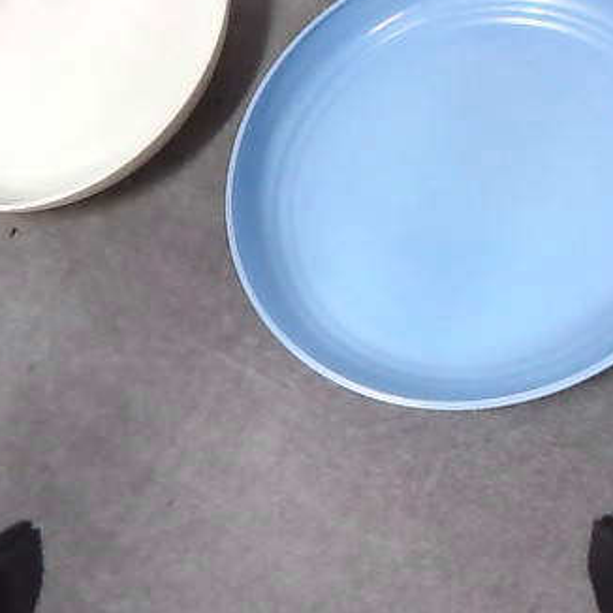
Moving straight along its axis, the tool tip reaches the level of the blue plate at 486,166 after 25.0 cm.
Measured from the fingertips, the white plate at 34,74 is 38.4 cm away.
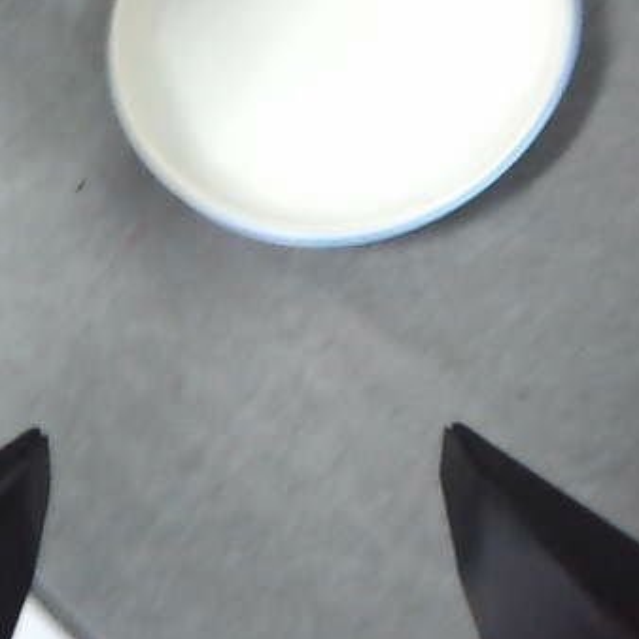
Moving straight along its axis, the tool tip reaches the level of the white plate at 346,21 after 31.0 cm.
